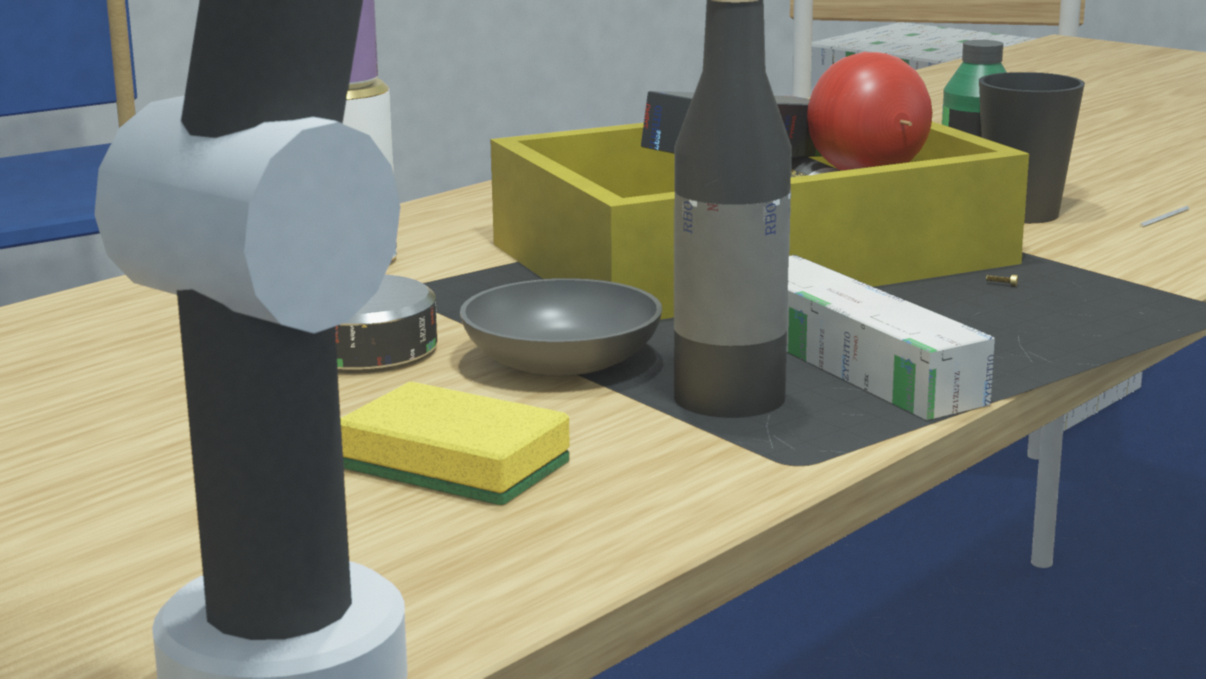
Let me know the depth of the bowl at pixel (561, 320).
A: 106.1 cm
B: 211.7 cm
C: 422.2 cm
D: 842.1 cm
A
Find the depth of the sponge at pixel (456, 442).
A: 38.4 cm
B: 84.4 cm
B
Quick one: depth of the bolt at pixel (1003, 279)?
A: 64.8 cm
B: 114.8 cm
B
What is the distance between the box at pixel (886, 344) and the sponge at pixel (456, 442), measured point to point?
A: 24.8 cm
B: 61.1 cm
C: 38.9 cm
A
Depth of pixel (87, 463) from the viewer?
A: 188.9 cm
B: 89.1 cm
C: 849.5 cm
D: 400.6 cm
B
